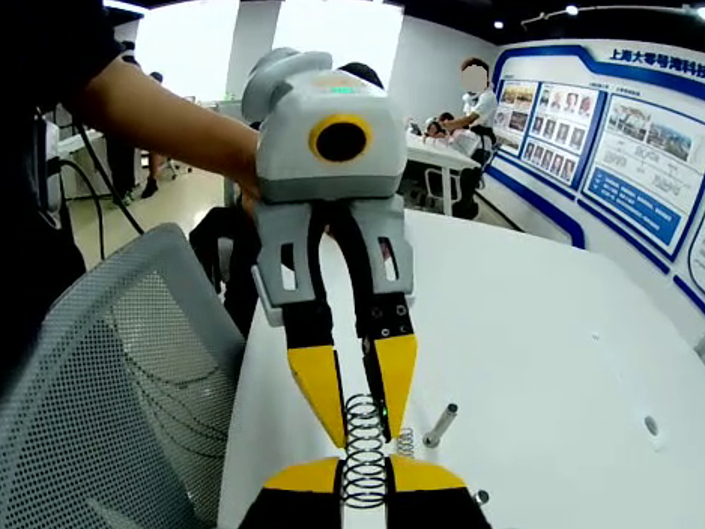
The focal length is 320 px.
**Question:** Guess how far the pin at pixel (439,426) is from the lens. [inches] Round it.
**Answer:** 10

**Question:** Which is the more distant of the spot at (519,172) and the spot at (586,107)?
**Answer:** spot at (519,172)

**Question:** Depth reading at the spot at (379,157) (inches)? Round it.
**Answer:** 6

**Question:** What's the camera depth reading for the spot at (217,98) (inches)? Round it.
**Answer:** 150

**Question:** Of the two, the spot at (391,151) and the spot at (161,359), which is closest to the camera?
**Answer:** spot at (391,151)

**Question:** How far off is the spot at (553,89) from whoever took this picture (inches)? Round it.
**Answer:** 102

